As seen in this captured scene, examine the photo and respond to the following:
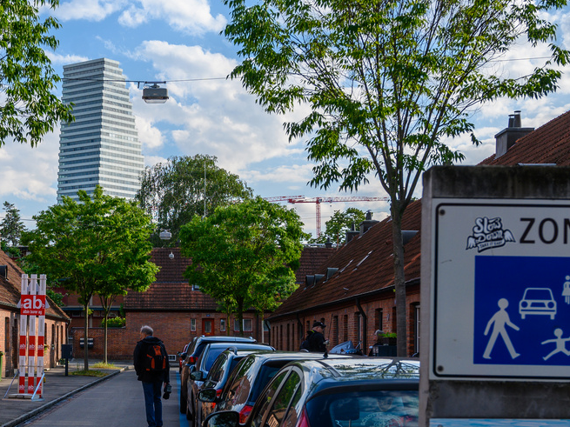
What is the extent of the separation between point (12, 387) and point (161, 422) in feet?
36.8

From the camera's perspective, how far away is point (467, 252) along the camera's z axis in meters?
3.62

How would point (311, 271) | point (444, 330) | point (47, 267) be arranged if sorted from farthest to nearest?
1. point (311, 271)
2. point (47, 267)
3. point (444, 330)

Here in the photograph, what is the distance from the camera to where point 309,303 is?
42626mm

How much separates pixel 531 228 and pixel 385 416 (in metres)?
1.32

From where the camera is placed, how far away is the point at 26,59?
1368 centimetres

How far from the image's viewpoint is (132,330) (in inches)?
2669

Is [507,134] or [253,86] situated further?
[507,134]

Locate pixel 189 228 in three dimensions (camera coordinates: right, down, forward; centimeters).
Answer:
(-486, 75, 5060)

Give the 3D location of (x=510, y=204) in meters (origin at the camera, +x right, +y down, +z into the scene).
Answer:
(0.77, -0.03, 3.65)

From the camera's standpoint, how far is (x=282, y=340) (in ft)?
193

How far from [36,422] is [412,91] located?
32.2 feet

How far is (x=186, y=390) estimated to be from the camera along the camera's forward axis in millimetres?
20277

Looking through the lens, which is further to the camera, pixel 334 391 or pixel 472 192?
pixel 334 391

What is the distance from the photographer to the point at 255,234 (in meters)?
48.8

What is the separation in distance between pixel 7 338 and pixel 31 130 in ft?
100

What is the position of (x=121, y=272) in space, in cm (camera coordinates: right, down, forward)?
(-729, 264, 4406)

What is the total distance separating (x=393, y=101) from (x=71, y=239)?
3204 centimetres

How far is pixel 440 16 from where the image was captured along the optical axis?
1427 cm

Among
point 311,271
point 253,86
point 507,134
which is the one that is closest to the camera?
point 253,86

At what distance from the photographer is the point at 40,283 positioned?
23.9 metres

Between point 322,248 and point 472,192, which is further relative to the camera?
point 322,248

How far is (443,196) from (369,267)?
105 ft
